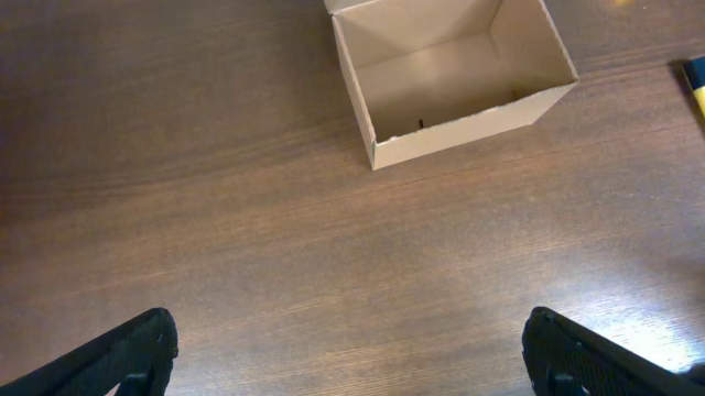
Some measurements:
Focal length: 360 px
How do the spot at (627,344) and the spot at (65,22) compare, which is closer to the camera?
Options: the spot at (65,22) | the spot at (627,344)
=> the spot at (627,344)
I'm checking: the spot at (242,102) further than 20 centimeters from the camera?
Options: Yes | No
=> Yes
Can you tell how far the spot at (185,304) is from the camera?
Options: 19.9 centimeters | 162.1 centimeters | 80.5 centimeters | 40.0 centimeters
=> 40.0 centimeters
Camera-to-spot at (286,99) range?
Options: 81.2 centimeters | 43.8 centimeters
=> 43.8 centimeters
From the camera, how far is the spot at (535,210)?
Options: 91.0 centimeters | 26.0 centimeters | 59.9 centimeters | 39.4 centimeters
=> 39.4 centimeters
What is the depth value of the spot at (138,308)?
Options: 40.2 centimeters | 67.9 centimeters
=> 40.2 centimeters
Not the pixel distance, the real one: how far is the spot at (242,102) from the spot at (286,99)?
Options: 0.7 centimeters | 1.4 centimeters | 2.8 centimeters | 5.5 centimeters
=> 5.5 centimeters
